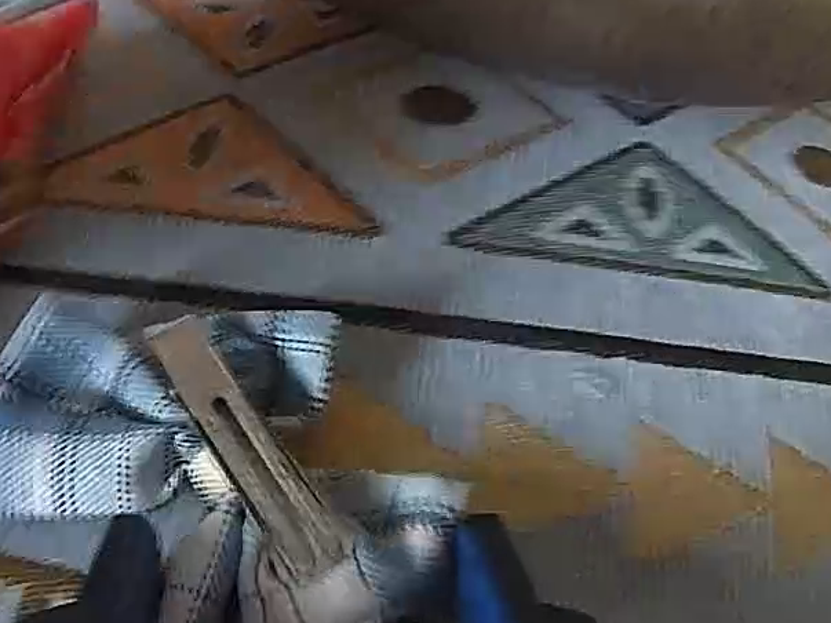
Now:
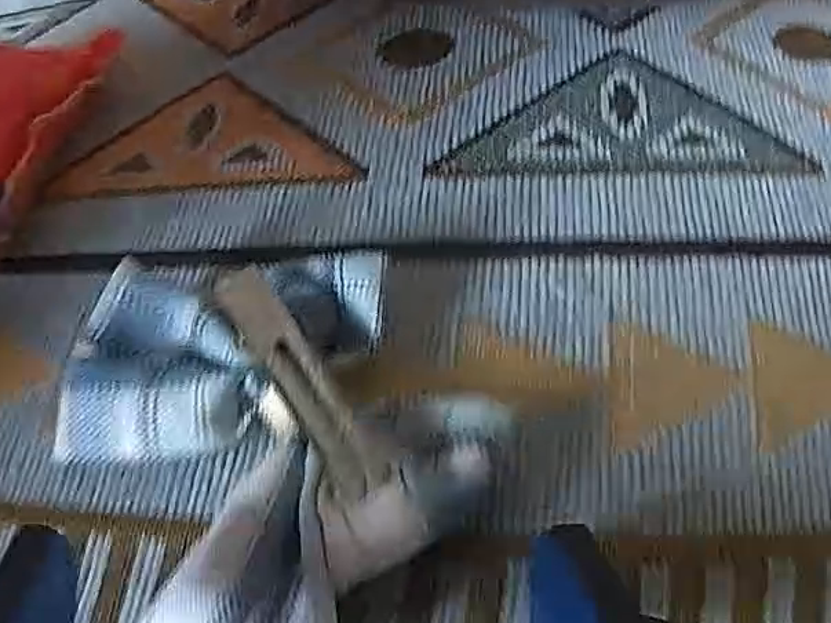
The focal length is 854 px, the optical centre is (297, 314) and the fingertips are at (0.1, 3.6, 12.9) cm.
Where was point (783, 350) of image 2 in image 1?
[796, 471]
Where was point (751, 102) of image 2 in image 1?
[770, 218]
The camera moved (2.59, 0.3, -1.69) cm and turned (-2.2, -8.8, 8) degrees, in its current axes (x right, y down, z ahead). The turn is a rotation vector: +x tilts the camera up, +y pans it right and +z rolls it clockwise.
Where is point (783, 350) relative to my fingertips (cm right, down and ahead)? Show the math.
In image 1: (796, 471)
Lens distortion: too large to triangulate
Depth ≈ 13.8 cm
Right of the camera ≈ 8.9 cm
Down from the camera ≈ 0.7 cm
From the fingertips = (right, down, depth) - fingertips = (8.9, 0.7, 13.8) - (0.1, 3.6, 12.9) = (8.8, -2.9, 0.9) cm
Between the fingers? no
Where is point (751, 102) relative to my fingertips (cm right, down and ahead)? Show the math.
In image 1: (770, 218)
Lens distortion: noticeable, but triangulation still works here
Without the rotation = (770, 218) rotated by (2.2, 8.8, -8) degrees = (939, 90)
Shift in x = 939 - 751 = 188 px
Pixels from centre = 939 - 297 = 642 px
Depth = (focal length · move right - pixels from centre · move ahead) / shift = (854 · 2.59 - 642 · (-1.69)) / 188 = (2211.86 - (-1084.98)) / 188 = 3296.84 / 188 = 17.5 cm
Right of the camera ≈ 10.6 cm
Down from the camera ≈ -5.0 cm
From the fingertips = (right, down, depth) - fingertips = (10.6, -5.0, 17.5) - (0.1, 3.6, 12.9) = (10.5, -8.6, 4.6) cm
Between the fingers? no
